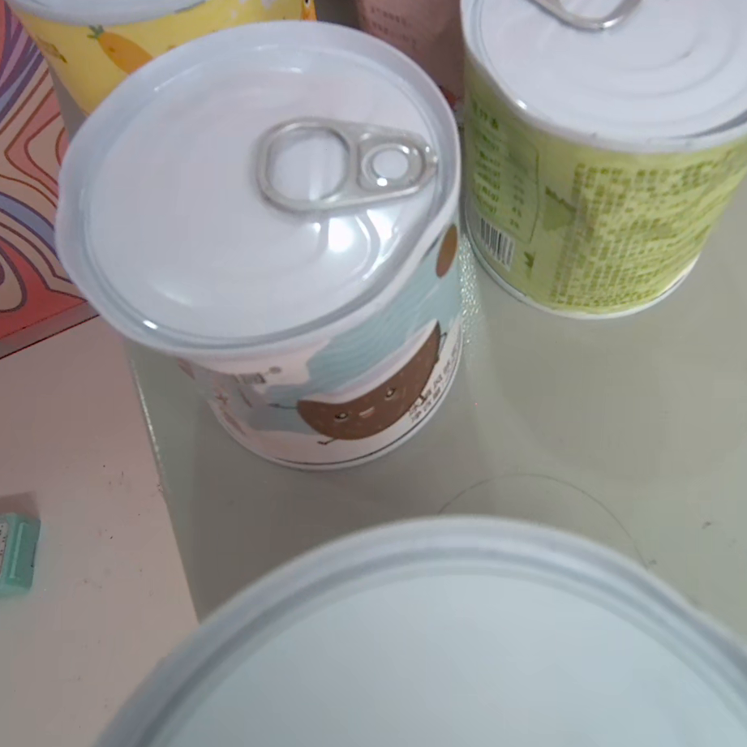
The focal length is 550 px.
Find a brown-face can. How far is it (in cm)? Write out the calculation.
Location: (263, 242)
Edges: (175, 358), (432, 85)
Span in pixels = sqrt((432 - 175)**2 + (358 - 85)**2) = 375 px
Actual span ~ 7.0 cm
Depth = focal length * actual span / span in pixels = 550 * 7.0 / 375 = 10.3 cm
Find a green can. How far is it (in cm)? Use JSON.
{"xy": [616, 140], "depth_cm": 10.5}
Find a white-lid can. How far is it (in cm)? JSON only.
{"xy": [465, 712], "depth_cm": 7.9}
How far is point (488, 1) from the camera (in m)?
0.12
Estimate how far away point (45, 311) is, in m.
0.59
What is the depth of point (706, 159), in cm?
11.0
